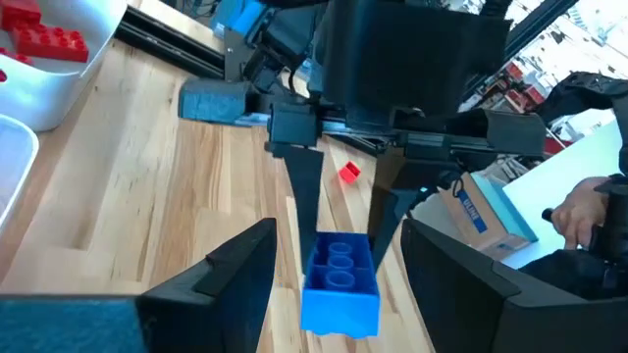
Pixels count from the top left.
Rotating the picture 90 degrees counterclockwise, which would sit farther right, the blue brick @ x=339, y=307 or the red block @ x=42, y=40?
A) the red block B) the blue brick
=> B
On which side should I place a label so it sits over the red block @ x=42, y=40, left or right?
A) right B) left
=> B
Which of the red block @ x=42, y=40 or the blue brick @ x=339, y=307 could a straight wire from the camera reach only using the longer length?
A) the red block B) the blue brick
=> A
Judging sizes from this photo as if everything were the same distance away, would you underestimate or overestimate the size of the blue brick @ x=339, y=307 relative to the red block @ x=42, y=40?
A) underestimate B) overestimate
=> B
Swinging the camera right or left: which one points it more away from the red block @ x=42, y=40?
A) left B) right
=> B
